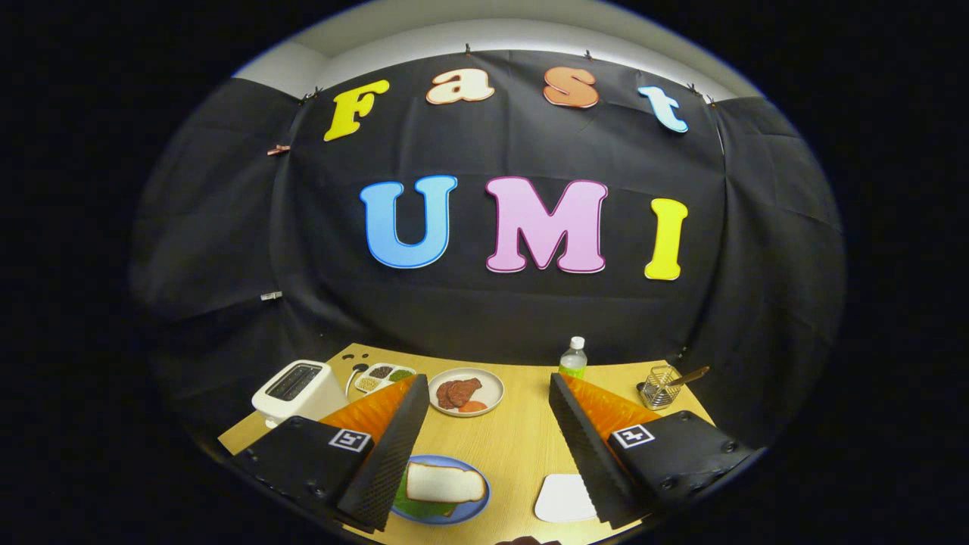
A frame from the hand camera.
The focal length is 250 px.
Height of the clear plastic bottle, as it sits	21.3cm
